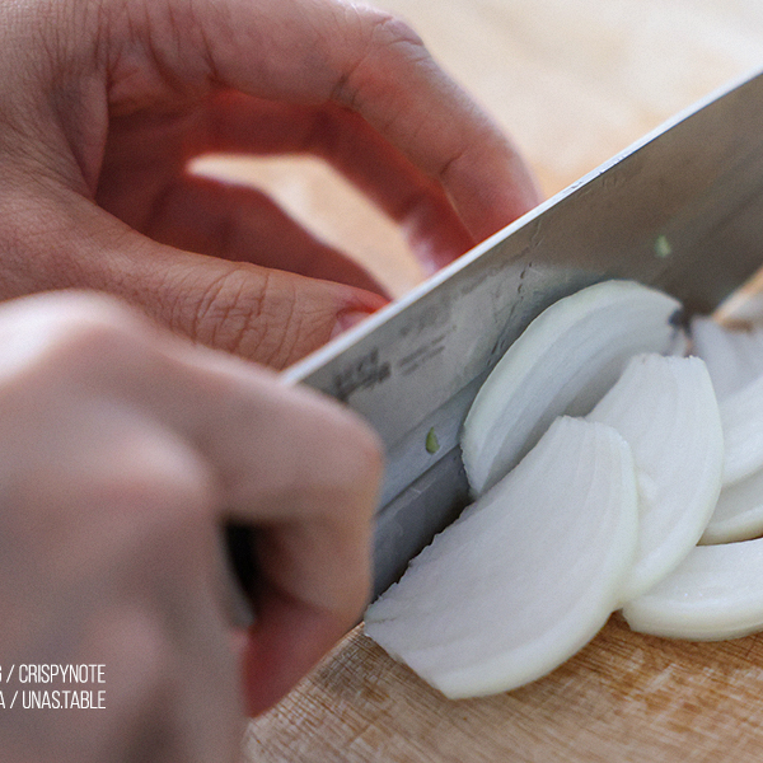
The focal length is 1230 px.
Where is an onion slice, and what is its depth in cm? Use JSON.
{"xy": [519, 570], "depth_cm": 25.3}
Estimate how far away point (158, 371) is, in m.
0.18
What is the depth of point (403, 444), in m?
0.25
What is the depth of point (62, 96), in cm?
28.1
